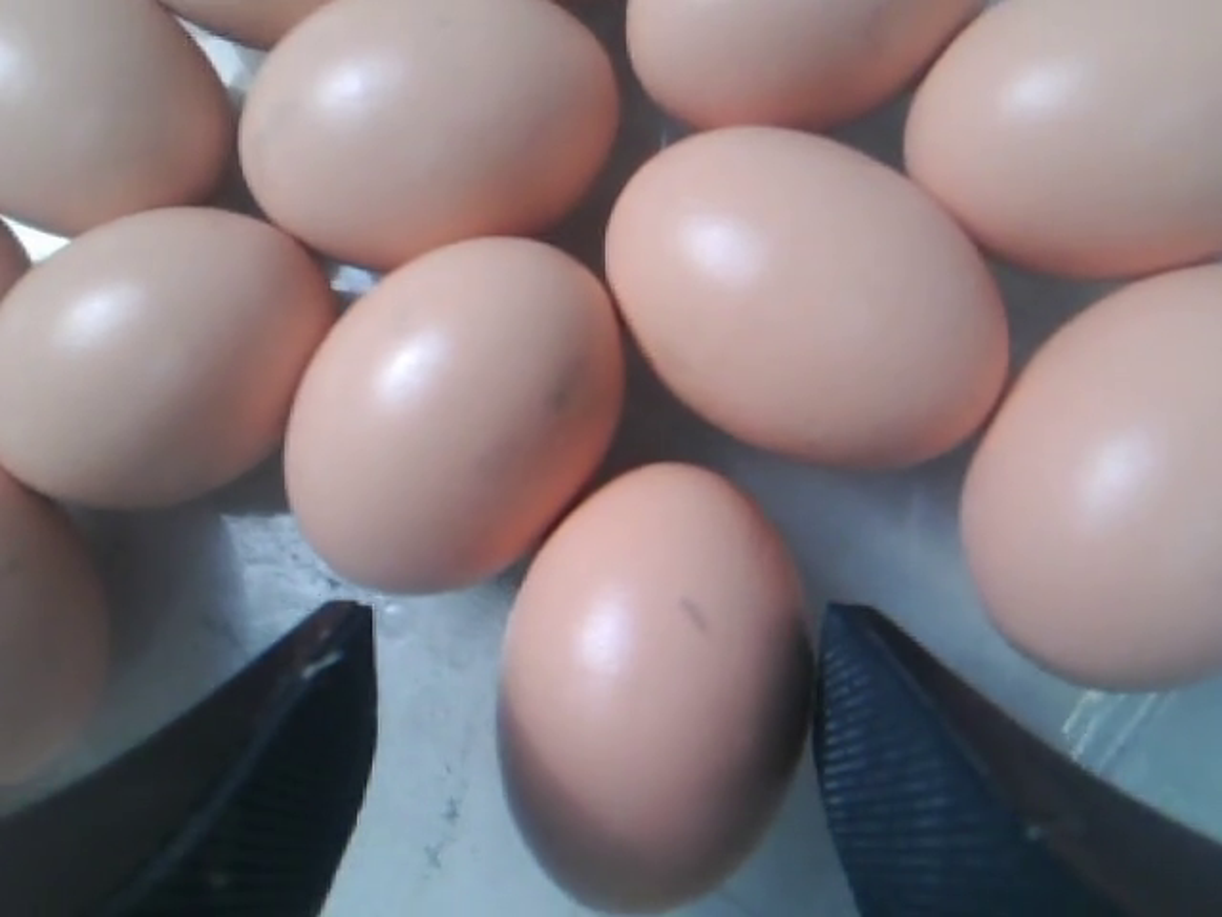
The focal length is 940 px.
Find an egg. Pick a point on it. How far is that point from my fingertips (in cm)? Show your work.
Where the fingertips would meet: at (603, 668), depth: about 12.0 cm
Egg: at (159, 342), depth: about 12.3 cm
Forward = object depth - fingertip depth = 12.3 - 12.0 = 0.3 cm
Right of the fingertips: about -5.7 cm
Down from the fingertips: about -4.2 cm
Total distance = sqrt(forward^2 + right^2 + down^2) = sqrt(0.3^2 + (-5.7)^2 + (-4.2)^2) = 7.1 cm
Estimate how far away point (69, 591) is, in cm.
14.5
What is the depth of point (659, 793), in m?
0.11
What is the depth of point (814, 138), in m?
0.12
